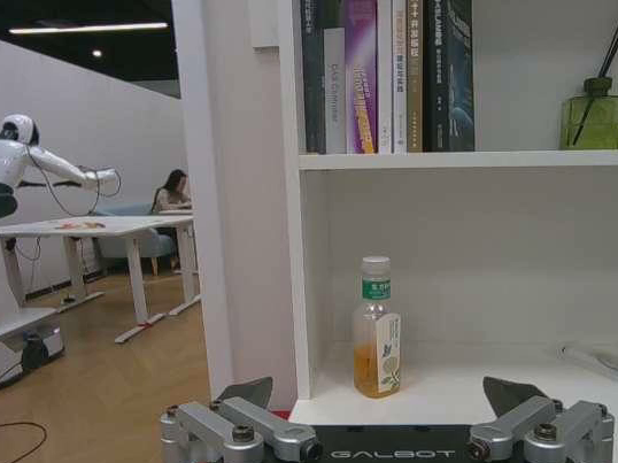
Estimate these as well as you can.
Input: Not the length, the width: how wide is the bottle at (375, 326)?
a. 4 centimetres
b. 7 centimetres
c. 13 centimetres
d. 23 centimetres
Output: b
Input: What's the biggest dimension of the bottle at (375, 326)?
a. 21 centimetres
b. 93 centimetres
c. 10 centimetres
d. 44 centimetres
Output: a
